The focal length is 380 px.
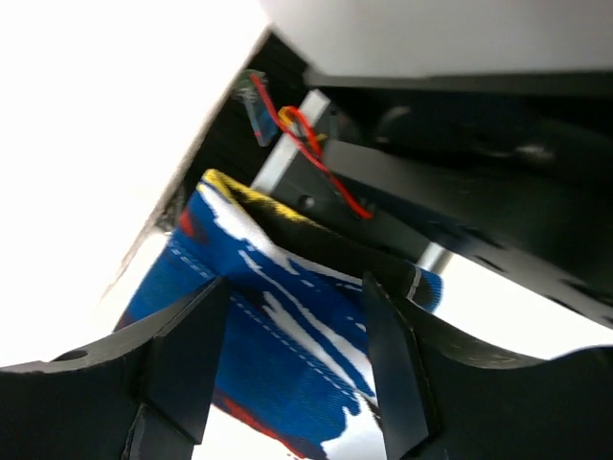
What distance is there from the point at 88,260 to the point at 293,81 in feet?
0.42

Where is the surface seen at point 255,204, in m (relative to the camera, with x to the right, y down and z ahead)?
(-0.022, -0.012, 0.158)

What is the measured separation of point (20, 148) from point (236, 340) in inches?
5.39

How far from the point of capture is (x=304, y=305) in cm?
15.8

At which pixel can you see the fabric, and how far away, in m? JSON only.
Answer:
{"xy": [287, 327], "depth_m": 0.160}

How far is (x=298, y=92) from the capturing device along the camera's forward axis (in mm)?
174

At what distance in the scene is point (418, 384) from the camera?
0.07m

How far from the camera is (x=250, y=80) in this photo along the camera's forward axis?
0.17 metres

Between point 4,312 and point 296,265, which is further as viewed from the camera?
point 4,312

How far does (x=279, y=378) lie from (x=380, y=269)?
6.4cm

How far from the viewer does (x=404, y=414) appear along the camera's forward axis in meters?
0.08

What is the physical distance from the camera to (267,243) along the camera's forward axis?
153mm

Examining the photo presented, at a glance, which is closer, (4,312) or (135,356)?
(135,356)

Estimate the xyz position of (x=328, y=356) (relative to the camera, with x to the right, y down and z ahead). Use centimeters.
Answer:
(0.8, 5.2, 16.0)

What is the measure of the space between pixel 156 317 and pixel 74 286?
0.357ft

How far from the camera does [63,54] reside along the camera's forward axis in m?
0.17

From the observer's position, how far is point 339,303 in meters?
0.16
